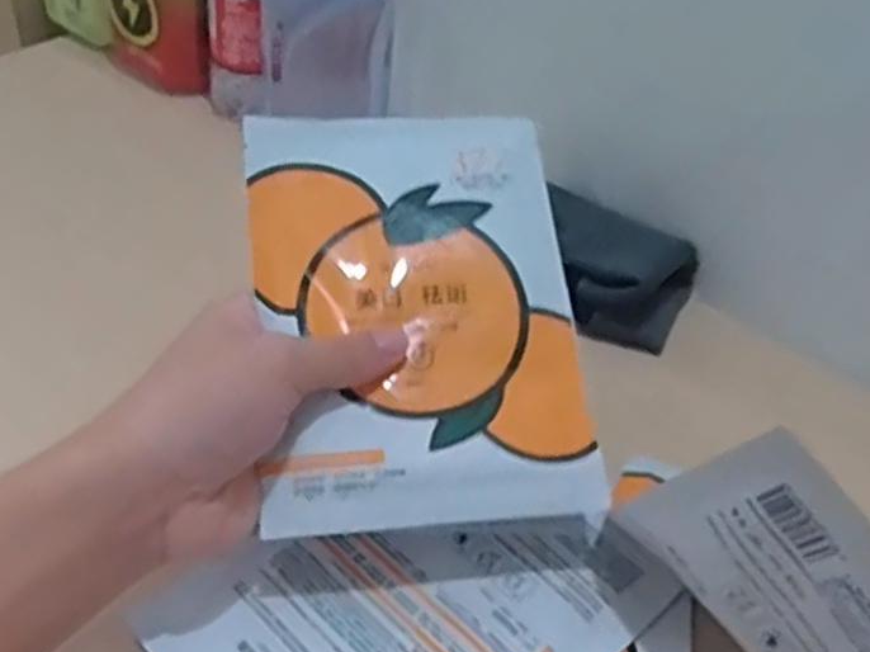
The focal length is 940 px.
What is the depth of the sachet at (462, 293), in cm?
38.5
